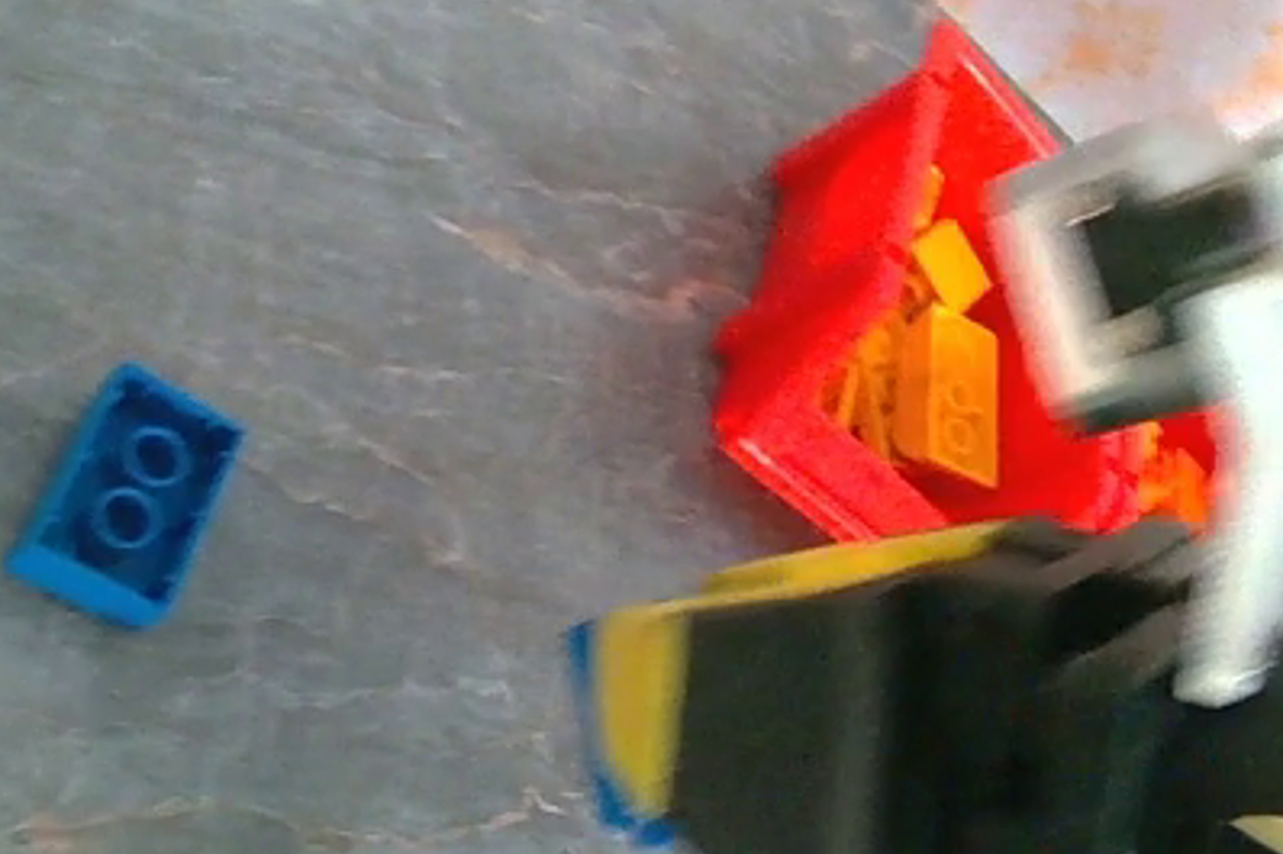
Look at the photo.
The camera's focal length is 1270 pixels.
Input: To guard the blue block at column 114, row 530 against a sideways collision with the yellow lego block at column 946, row 404, on which side of the blue block at column 114, row 530 should a bumper go, right or left?
Output: right
Input: Would moving the gripper leftward in the image take it from the yellow lego block at column 946, row 404 toward the blue block at column 114, row 530?
Output: yes
